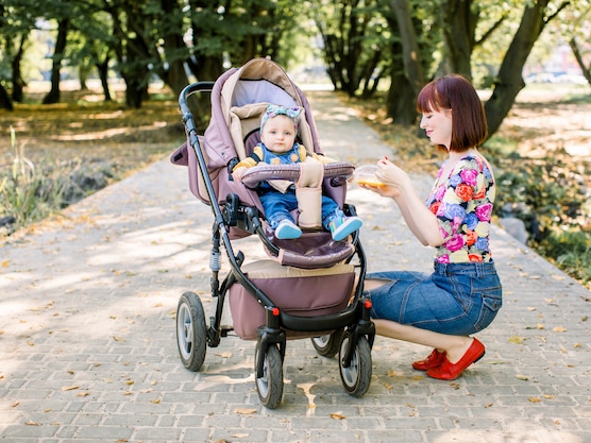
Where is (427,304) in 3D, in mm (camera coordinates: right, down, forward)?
(790, 495, 4443)

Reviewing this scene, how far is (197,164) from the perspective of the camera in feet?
15.9

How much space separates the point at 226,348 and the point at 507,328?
7.12ft

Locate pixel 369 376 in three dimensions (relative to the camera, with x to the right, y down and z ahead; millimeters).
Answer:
(422, 887, 4261)

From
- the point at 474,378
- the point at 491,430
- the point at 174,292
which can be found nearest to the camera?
the point at 491,430

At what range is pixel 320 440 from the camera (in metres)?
3.90

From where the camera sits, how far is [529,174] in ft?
45.2

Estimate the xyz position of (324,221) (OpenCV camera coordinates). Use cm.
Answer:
(17, 0, 429)

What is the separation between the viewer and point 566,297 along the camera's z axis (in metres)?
6.51

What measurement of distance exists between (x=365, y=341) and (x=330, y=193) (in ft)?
3.01

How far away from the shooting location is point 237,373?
15.8 feet

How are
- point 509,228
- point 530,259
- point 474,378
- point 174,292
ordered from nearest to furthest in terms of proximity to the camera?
point 474,378
point 174,292
point 530,259
point 509,228

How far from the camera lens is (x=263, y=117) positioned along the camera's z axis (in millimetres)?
4683

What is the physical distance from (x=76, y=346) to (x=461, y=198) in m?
2.89

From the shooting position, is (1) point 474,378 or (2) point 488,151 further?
(2) point 488,151

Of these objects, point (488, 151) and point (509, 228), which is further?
point (488, 151)

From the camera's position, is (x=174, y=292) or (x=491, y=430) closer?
(x=491, y=430)

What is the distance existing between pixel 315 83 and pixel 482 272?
229 feet

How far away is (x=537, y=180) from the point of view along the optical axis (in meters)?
13.5

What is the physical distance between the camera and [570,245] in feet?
31.8

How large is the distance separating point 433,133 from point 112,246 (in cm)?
477

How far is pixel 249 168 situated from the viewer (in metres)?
4.18

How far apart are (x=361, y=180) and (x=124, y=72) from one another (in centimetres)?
1853
